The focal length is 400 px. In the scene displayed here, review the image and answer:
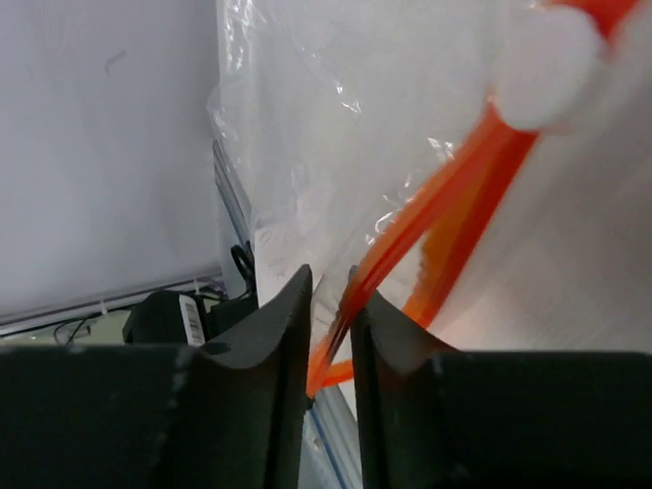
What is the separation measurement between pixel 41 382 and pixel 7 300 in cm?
79.2

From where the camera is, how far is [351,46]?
193 mm

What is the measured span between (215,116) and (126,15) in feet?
0.490

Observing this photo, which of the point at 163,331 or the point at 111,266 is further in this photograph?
the point at 111,266

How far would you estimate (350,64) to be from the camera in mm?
196

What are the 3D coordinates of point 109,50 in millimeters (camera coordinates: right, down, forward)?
(-267, -238, 476)

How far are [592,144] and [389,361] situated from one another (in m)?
0.075

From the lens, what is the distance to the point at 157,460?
3.0 cm

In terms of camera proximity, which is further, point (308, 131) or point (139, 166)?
point (139, 166)

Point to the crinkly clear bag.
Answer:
(306, 132)

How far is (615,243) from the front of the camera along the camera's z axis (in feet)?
0.321

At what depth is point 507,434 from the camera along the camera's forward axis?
3.0 centimetres

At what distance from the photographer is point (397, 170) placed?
0.576 ft

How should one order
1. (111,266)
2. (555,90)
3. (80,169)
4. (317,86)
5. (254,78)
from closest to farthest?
(555,90) → (317,86) → (254,78) → (80,169) → (111,266)

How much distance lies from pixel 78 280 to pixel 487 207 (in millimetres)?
733

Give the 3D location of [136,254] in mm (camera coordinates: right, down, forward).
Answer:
(-339, 12, 690)

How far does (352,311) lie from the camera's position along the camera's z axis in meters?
0.117

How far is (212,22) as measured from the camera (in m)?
0.498
